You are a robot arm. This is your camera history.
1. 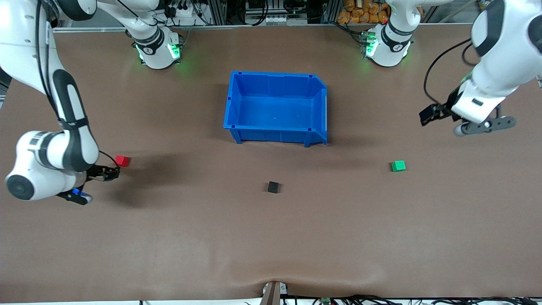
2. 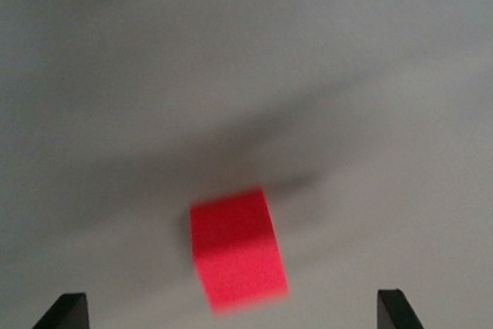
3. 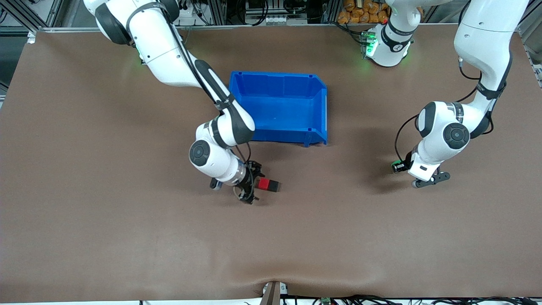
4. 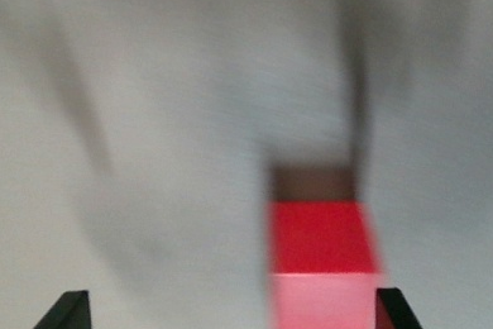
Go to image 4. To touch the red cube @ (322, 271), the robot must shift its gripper 2.9 cm to the right, 1.3 cm up and 0.9 cm back.
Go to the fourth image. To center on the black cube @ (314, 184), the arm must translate right.
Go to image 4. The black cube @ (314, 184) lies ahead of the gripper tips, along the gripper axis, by 2.6 cm.
